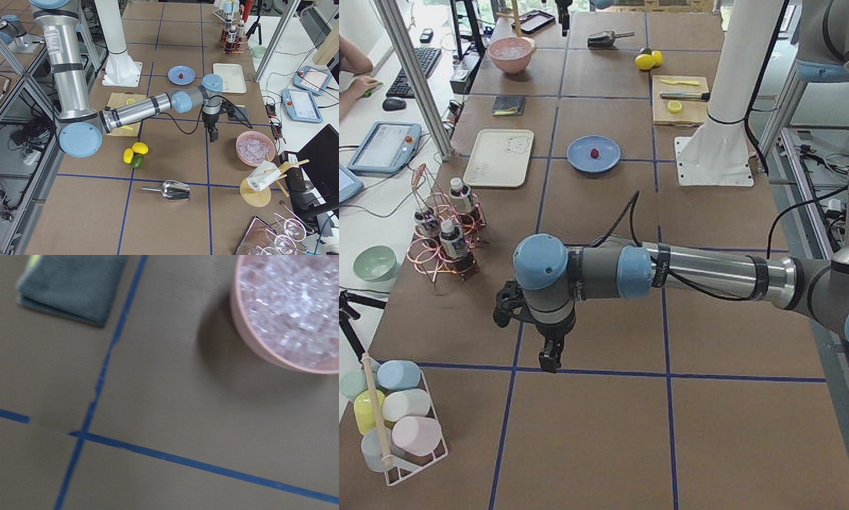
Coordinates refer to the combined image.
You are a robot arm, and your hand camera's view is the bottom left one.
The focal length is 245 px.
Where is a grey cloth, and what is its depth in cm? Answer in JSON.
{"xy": [74, 283], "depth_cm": 32.7}
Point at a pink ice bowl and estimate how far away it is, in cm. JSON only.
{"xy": [289, 305], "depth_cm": 32.9}
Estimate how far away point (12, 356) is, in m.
0.312
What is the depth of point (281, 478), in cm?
34.8
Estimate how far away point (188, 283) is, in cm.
35.0
